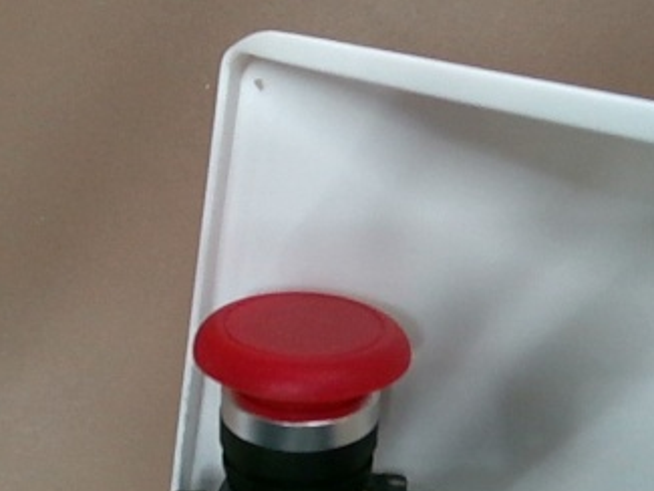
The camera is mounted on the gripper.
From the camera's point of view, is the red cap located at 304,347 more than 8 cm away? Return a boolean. true
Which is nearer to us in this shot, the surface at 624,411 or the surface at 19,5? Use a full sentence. Comparing the surface at 624,411 and the surface at 19,5, the smaller distance from the camera belongs to the surface at 624,411.
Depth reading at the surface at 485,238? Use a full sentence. The surface at 485,238 is at a depth of 14.9 cm.
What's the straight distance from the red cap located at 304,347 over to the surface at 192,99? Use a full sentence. Taking depth into account, the red cap located at 304,347 and the surface at 192,99 are 18.8 cm apart.
